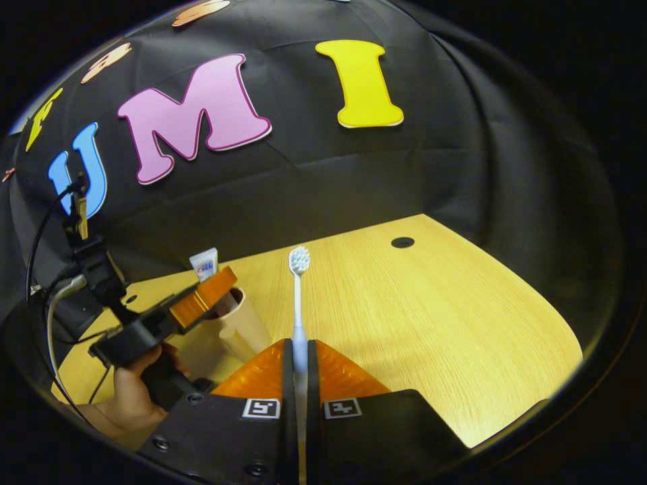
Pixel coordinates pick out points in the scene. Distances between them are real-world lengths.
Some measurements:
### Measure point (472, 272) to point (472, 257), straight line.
Estimated: 5.0 centimeters.

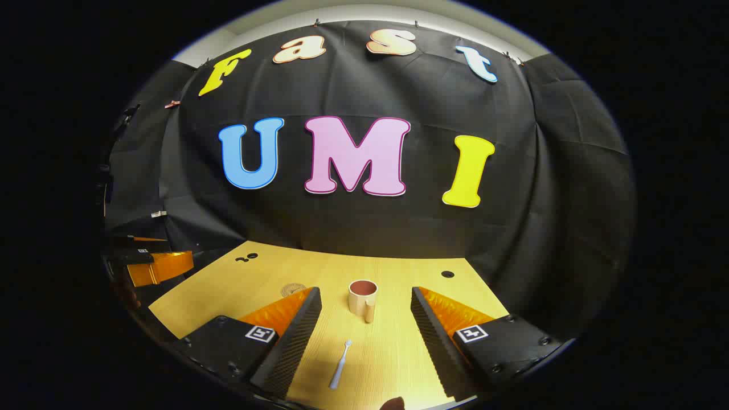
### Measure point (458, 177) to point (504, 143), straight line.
Estimated: 27.9 centimeters.

